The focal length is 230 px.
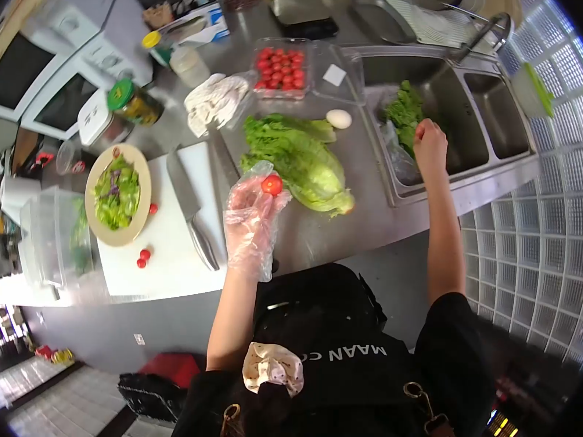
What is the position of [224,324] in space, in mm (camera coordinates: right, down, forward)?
(-101, 165, 311)

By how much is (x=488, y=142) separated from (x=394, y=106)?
1.101 feet

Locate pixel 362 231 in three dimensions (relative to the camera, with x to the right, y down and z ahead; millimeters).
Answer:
(154, 28, 478)

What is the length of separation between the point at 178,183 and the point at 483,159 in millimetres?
842

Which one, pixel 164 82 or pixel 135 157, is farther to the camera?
pixel 164 82

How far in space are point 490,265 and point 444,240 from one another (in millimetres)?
1186

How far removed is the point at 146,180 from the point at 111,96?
0.235 m

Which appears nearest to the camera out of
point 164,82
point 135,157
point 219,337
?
point 219,337

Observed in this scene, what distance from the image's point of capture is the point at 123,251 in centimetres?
44.3

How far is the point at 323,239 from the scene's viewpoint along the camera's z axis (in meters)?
0.471

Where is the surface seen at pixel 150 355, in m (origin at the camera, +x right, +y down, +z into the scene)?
(-1.102, 1.116, 1.292)

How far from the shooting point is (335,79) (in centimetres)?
44.4

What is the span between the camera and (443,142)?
0.327m

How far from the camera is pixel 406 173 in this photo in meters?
0.612

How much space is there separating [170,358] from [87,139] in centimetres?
155.0

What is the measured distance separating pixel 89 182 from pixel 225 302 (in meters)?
0.499

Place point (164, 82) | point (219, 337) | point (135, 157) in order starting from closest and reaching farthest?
1. point (219, 337)
2. point (135, 157)
3. point (164, 82)

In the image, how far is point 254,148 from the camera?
396 mm

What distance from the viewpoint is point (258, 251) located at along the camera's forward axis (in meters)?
0.299

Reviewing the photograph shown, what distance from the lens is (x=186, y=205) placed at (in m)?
0.440

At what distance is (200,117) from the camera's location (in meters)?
0.457
